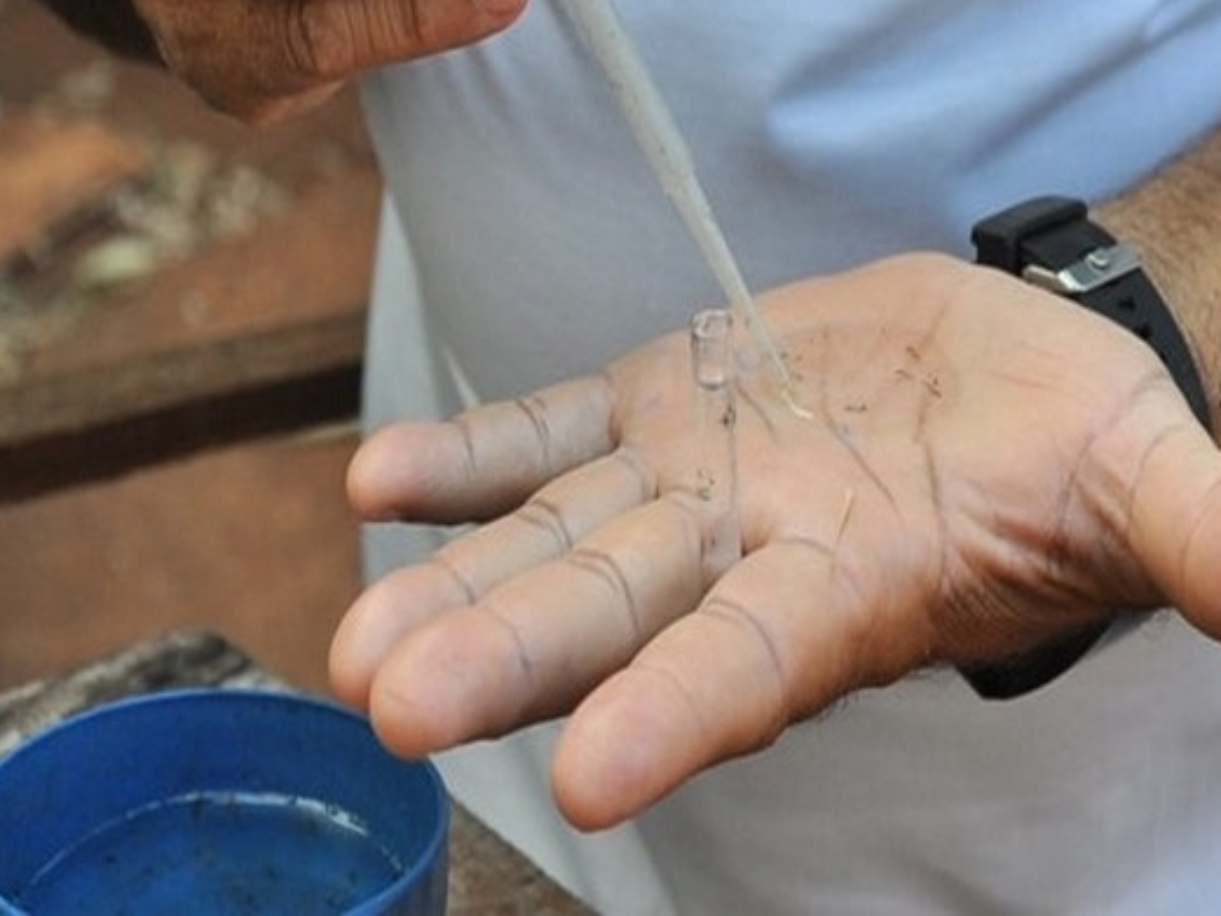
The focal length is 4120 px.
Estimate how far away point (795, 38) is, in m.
0.700
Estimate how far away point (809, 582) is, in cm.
60.5
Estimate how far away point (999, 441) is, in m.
0.633
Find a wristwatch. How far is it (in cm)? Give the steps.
Location: (1112, 296)
Opposite edges: (1051, 680), (1083, 207)
Apparent span = √((1083 - 1051)² + (680 - 207)²) = 474 px
Real span ≈ 7.7 cm
Distance = focal length · real span / apparent span = 4120 · 7.7 / 474 = 66.9 cm
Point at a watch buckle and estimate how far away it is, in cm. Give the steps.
Location: (1086, 270)
Opposite edges: (1022, 279), (1140, 258)
Apparent span = √((1140 - 1022)² + (279 - 258)²) = 120 px
Real span ≈ 1.9 cm
Distance = focal length · real span / apparent span = 4120 · 1.9 / 120 = 65.2 cm
